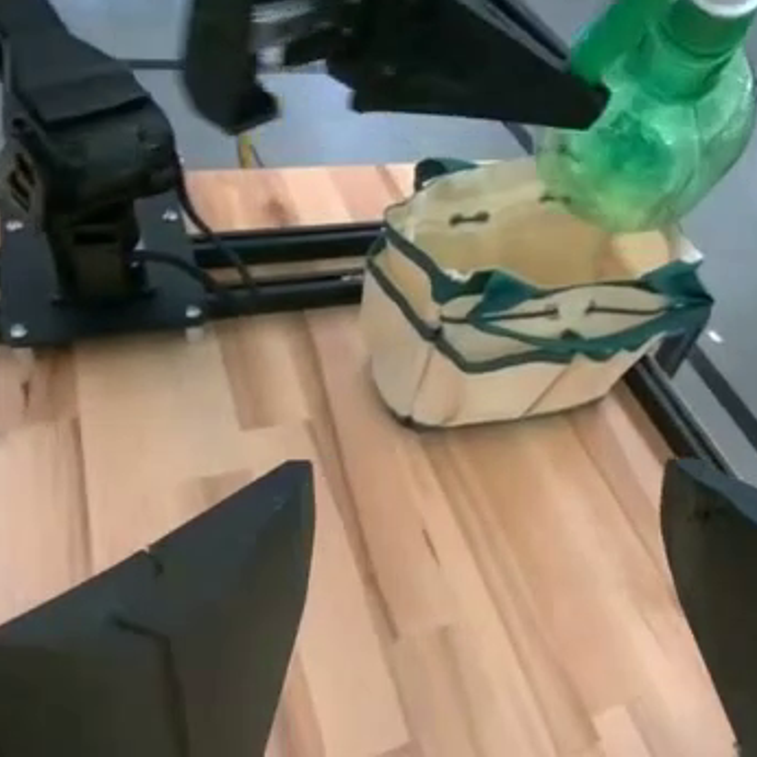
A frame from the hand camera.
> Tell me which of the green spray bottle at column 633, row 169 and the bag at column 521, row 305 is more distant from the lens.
bag
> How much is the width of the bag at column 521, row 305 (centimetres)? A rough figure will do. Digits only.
20
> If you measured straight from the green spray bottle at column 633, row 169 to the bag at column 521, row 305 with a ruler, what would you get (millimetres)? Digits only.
122
